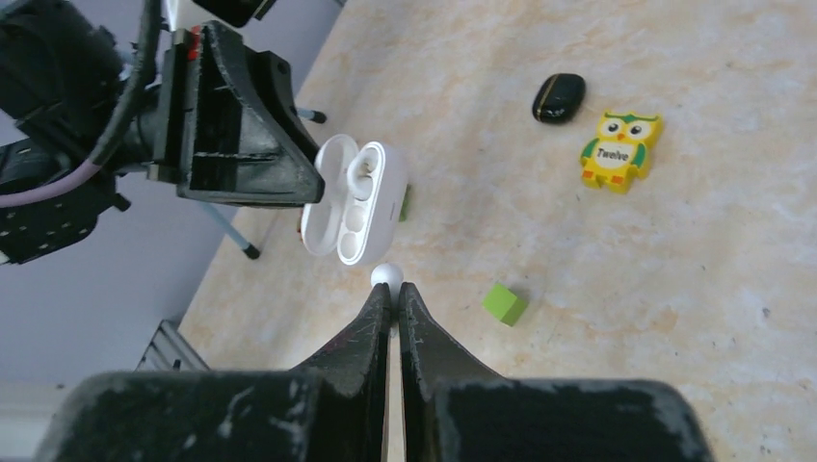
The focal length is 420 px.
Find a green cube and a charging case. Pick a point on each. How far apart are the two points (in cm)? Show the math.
Green cube: pixel (506, 303), depth ≈ 35.0 cm
Charging case: pixel (352, 197), depth ≈ 22.5 cm
Difference across the image ≈ 13.7 cm
Depth difference = 35.0 - 22.5 = 12.5 cm
Straight-line distance = √(difference across the image² + depth difference²) = √(13.7² + 12.5²) = 18.5 cm
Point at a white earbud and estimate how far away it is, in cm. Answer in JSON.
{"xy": [385, 275], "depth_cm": 15.0}
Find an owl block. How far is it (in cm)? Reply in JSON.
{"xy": [620, 148], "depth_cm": 34.9}
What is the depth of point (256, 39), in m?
0.730
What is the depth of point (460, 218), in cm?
44.6
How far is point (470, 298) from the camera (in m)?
0.402
